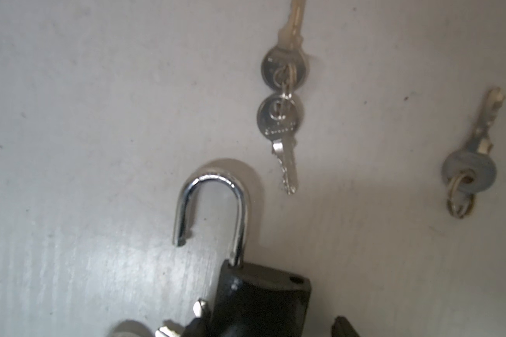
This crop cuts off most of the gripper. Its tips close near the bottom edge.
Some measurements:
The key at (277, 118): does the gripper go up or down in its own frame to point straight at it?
up
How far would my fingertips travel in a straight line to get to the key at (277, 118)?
2.8 in
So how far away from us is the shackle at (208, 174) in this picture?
3.6 in
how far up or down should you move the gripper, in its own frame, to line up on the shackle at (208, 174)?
up 1.9 in
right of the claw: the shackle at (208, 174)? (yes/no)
no
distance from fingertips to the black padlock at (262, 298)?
0.7 in
